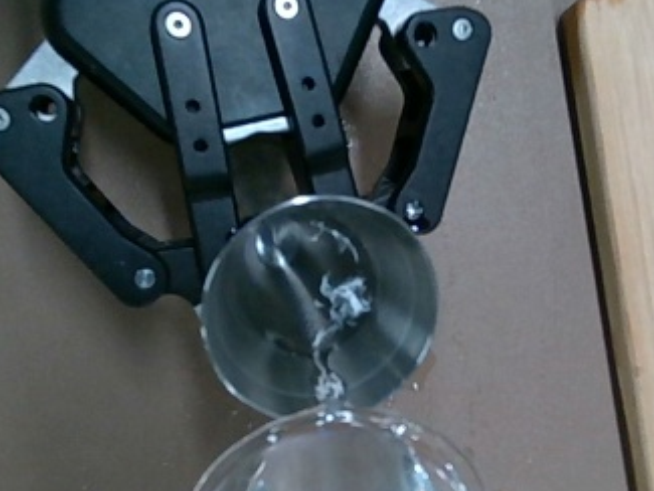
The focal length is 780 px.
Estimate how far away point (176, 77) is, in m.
0.16
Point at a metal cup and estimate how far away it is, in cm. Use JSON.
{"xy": [318, 298], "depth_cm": 16.0}
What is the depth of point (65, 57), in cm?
16.7
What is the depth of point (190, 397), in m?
0.27
